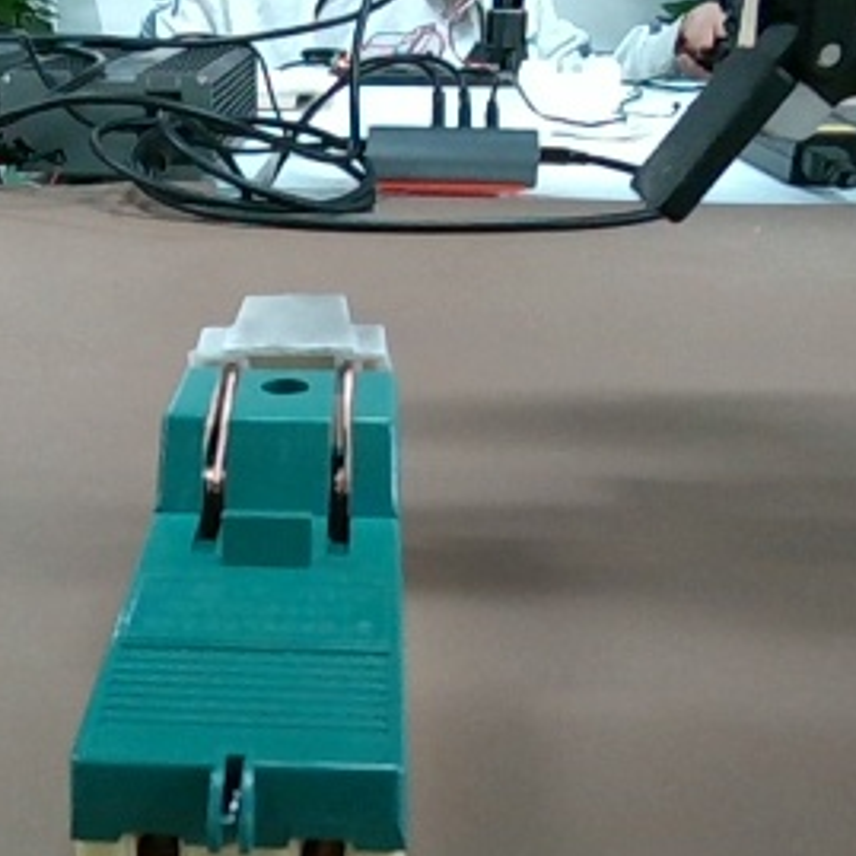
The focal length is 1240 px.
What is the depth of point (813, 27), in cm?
29.6
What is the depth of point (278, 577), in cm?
19.7
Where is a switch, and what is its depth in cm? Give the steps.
Pixel: (246, 641)
Edges: (119, 617), (405, 617)
Size in the image = 405 − 119 = 286 px
Real size ≈ 4.3 cm
Distance = focal length × real size ÷ size in the image = 1240 × 4.3 ÷ 286 = 18.6 cm
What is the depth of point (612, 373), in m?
0.381
